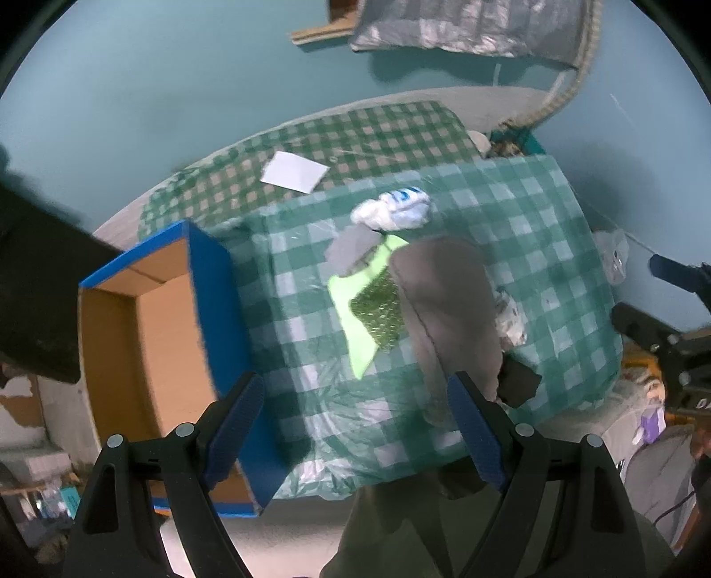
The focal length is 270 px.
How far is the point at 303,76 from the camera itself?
57.8cm

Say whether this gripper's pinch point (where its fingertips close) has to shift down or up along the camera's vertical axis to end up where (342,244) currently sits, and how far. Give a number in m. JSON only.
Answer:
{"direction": "up", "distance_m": 0.096}

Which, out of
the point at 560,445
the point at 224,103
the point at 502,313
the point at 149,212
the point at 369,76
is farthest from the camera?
the point at 149,212

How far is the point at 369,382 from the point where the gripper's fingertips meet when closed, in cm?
18.9

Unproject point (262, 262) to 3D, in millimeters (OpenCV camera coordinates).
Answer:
(-119, -48, 338)

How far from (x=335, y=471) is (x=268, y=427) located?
97 mm

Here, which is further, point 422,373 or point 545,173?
point 545,173

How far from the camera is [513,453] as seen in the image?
0.064 metres

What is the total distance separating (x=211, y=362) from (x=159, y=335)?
201 mm

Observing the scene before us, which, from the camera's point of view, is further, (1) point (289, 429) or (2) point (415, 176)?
(2) point (415, 176)

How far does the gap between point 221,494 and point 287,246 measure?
12.71 inches

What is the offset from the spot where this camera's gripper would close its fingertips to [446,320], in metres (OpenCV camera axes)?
(0.095, -0.013, 0.136)

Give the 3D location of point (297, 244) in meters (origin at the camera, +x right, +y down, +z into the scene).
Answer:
(-0.074, -0.072, 0.348)

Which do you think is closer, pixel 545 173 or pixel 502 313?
pixel 502 313

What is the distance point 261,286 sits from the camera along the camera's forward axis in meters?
0.337

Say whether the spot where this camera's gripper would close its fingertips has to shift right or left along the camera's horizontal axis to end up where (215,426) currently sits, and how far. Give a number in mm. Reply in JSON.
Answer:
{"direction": "left", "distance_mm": 45}

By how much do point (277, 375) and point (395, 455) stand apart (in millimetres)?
174

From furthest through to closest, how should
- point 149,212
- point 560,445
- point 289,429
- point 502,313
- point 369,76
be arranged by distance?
point 149,212 > point 369,76 > point 289,429 > point 502,313 > point 560,445

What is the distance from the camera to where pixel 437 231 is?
1.124ft

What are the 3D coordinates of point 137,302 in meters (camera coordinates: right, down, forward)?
(-0.353, 0.004, 0.343)

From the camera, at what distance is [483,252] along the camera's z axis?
0.334 meters

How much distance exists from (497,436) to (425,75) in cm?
101.7

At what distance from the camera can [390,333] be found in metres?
0.298

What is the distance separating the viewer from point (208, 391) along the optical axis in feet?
1.022

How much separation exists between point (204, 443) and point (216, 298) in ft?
0.756

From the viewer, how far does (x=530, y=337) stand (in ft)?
1.004

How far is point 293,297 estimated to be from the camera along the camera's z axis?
1.092 feet
